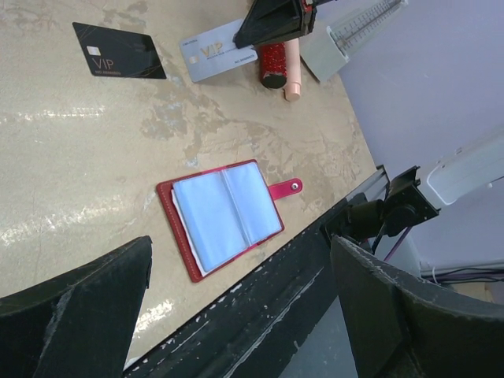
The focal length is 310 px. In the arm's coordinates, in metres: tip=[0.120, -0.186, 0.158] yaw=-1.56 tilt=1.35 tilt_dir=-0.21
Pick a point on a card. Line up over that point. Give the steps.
Card: at (210, 54)
Where the gripper would land: (114, 275)
Gap right in the image ≈ 0.055 m
Gap up in the image ≈ 0.266 m
Image right, in the arm's axes = (cos(yaw), sin(yaw)) = (cos(-1.56), sin(-1.56)) = (0.011, -1.000)
Image up, in the arm's axes = (-sin(yaw), cos(yaw)) = (1.000, 0.011)
Move = gap right × image right + gap up × image up = 0.055 × (0.011, -1.000) + 0.266 × (1.000, 0.011) = (0.267, -0.052) m
Target = tip + move = (0.120, -0.186) + (0.267, -0.052) = (0.387, -0.238) m
Distance to move = √(0.267² + (-0.052)²) = 0.272 m
Lined up before the move (within 0.02 m)? 0.272 ≥ 0.02, so no
